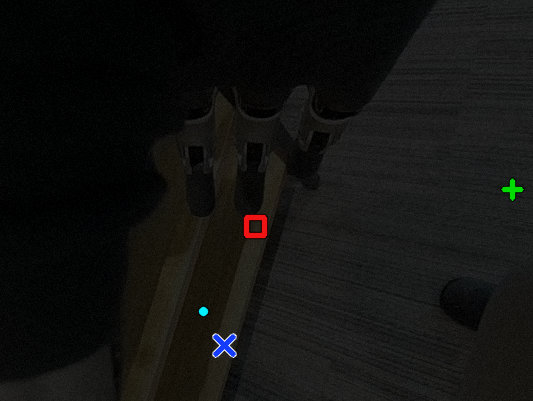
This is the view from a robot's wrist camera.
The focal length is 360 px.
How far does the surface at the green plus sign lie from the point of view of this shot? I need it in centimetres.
approx. 50.9 centimetres
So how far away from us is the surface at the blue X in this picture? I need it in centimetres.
approx. 50.9 centimetres
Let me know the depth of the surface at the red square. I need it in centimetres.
approx. 53.9 centimetres
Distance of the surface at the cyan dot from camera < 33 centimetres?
no
